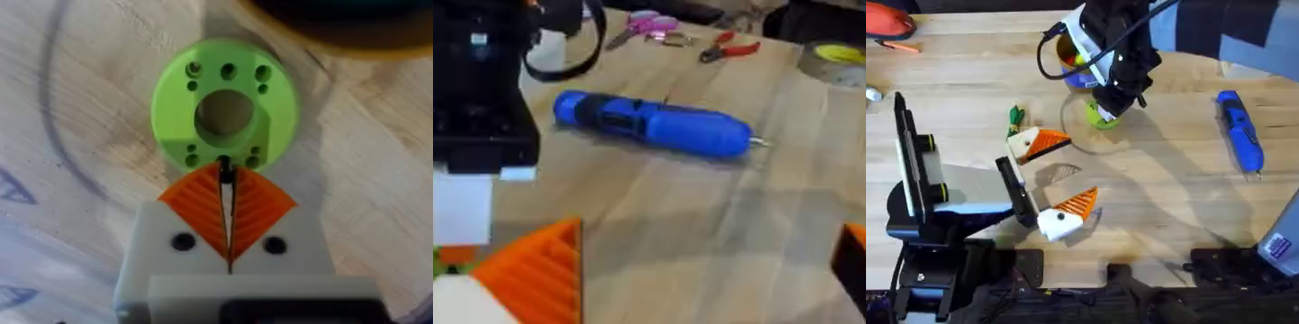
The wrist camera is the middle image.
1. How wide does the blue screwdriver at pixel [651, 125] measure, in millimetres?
44mm.
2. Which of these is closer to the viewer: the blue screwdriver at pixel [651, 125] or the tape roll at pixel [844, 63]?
The blue screwdriver.
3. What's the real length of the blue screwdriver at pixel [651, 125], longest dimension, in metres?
0.204m.
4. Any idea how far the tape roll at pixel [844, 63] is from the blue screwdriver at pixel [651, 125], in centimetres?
35.8cm.
